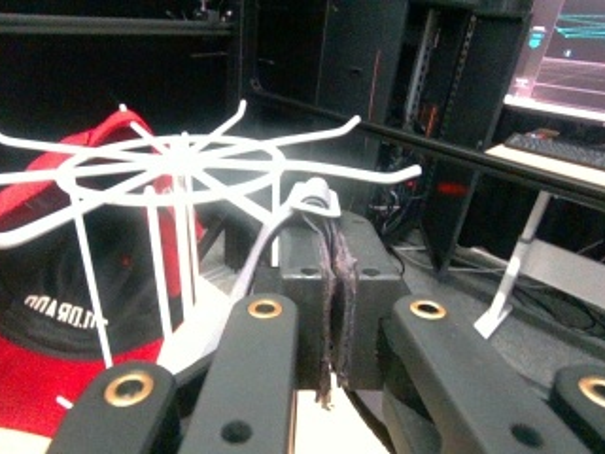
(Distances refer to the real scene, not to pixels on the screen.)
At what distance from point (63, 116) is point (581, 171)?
1419 millimetres

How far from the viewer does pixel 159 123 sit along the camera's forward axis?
135.2 cm

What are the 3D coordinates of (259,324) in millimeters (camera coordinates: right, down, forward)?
(-7, 16, 67)

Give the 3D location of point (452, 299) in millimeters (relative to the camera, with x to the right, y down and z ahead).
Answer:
(640, 311, 1790)

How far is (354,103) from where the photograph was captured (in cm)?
156.2

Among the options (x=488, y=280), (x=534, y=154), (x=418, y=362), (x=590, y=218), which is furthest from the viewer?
(x=488, y=280)

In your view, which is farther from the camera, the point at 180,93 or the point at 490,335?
the point at 490,335

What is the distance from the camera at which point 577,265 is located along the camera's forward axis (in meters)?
1.446

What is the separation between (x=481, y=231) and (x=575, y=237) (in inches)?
18.71

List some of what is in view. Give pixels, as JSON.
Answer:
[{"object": "grey strap", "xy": [326, 379]}]

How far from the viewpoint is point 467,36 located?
173.9cm

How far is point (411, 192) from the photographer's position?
1.990 metres

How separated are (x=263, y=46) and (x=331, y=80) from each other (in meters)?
0.310

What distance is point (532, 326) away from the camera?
66.74 inches

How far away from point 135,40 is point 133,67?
2.94 inches

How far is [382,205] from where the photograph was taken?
188.7 cm

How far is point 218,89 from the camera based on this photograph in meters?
1.471

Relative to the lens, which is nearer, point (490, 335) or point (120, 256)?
point (120, 256)
